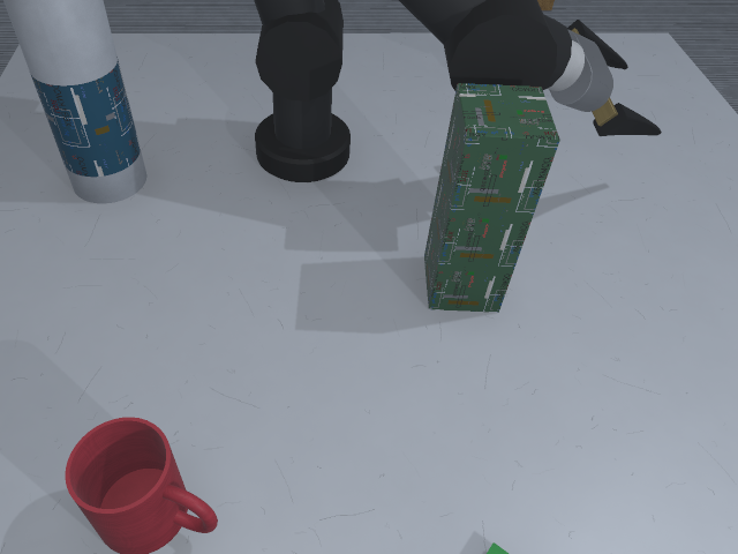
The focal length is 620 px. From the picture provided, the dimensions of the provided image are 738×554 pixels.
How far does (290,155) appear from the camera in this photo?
0.743 m

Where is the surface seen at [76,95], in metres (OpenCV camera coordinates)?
(-0.295, -0.183, 0.612)

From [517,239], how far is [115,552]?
419mm

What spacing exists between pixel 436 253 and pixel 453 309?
0.070m

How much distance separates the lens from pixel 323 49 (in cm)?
64.3

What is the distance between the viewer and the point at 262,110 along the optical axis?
2.836ft

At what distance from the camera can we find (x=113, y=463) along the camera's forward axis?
47.7 cm

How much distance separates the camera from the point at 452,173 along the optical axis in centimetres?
53.8

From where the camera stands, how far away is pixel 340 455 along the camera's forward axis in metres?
0.529

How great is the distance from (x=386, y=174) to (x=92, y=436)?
1.569ft

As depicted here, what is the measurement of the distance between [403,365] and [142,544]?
271 millimetres

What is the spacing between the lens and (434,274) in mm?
615

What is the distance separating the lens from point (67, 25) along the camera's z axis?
56.3 centimetres

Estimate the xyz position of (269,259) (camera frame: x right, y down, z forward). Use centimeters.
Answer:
(-10.9, -2.0, 67.5)

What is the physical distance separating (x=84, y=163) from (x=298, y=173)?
0.242 metres

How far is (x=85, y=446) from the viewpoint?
43.6cm

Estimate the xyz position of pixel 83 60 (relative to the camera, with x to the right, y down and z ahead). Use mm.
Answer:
(-278, -211, 592)

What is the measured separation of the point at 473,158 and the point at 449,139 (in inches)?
2.76
